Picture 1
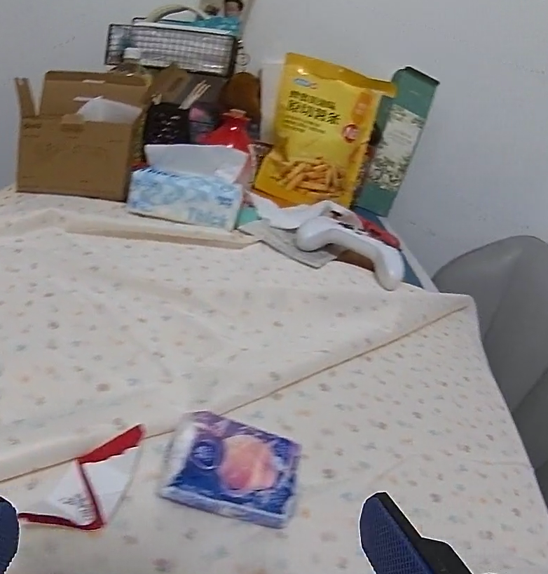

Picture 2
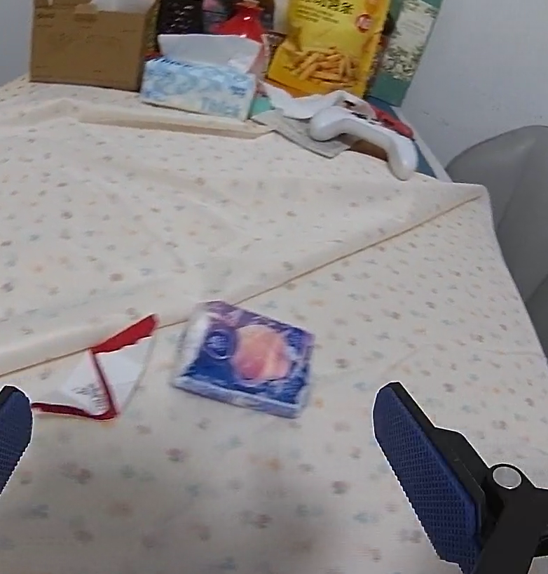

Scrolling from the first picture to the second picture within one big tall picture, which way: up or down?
down

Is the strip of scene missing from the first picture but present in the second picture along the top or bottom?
bottom

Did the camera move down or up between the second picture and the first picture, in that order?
up

